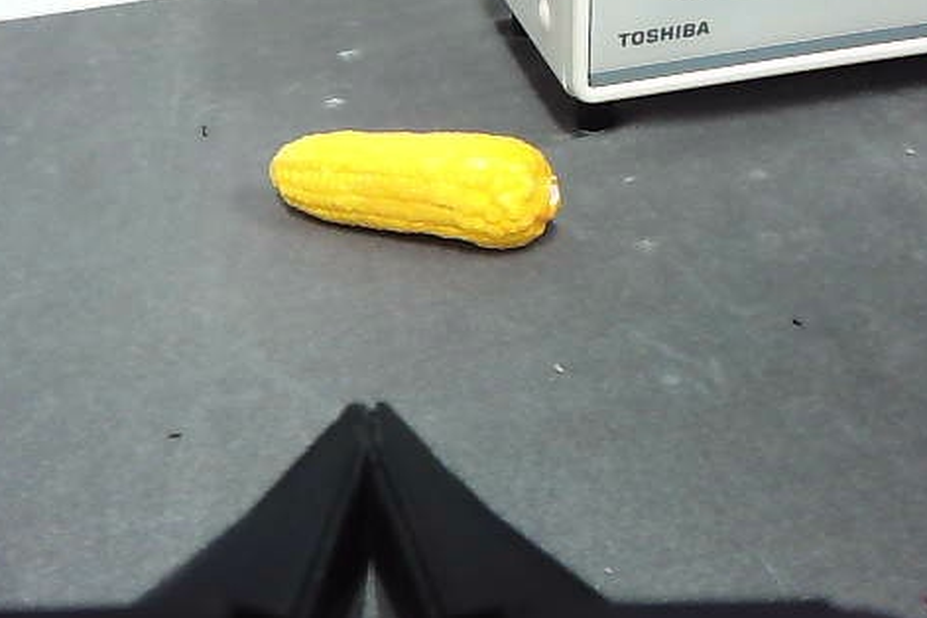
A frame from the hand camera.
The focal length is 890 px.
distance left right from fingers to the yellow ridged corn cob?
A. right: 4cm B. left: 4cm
A.
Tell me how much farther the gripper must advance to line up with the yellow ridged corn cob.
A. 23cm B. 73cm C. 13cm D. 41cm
A.
